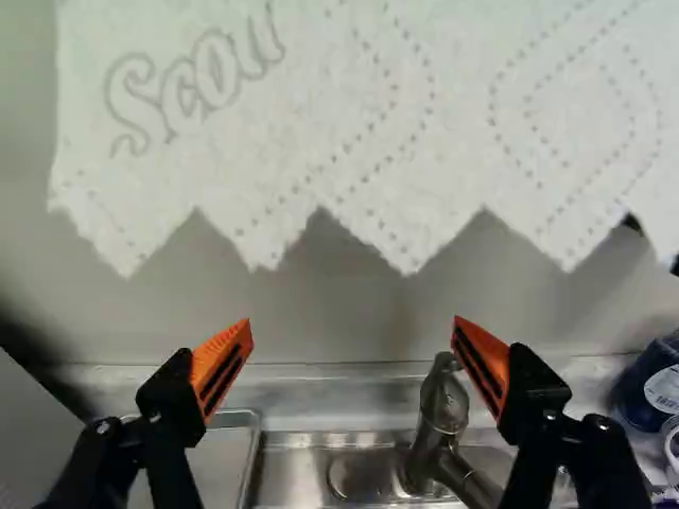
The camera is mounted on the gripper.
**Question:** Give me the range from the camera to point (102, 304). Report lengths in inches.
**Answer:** That's 12.4in.

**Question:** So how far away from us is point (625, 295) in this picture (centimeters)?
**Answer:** Its depth is about 32.1cm.

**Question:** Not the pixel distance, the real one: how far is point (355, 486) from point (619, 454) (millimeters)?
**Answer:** About 339mm, straight-line.

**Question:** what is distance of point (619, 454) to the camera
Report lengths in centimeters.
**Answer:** It's 8.6cm away.

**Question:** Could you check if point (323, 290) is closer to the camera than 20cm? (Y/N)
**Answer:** N

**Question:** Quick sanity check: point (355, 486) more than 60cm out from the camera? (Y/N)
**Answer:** N

